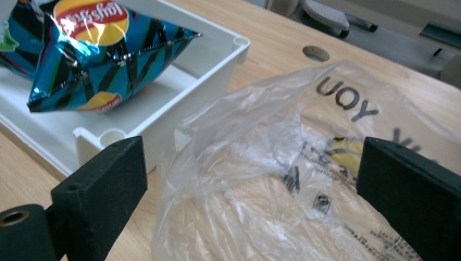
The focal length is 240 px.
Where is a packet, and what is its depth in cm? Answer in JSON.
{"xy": [111, 48], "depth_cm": 20.8}
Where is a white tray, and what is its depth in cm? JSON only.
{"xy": [67, 135], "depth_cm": 24.6}
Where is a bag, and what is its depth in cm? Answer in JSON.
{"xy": [261, 202], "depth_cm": 22.6}
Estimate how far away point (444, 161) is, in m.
0.216
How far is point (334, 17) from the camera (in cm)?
166.7
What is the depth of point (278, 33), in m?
0.448
